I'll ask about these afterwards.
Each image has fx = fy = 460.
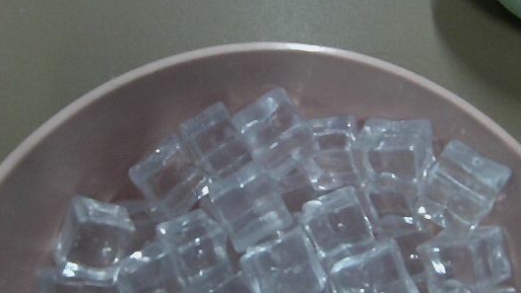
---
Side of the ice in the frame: left.
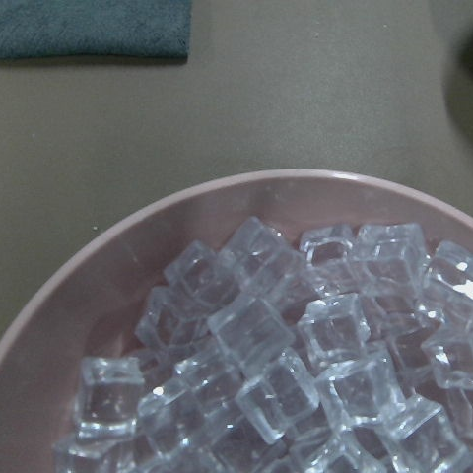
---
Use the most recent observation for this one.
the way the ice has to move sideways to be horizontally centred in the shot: right.
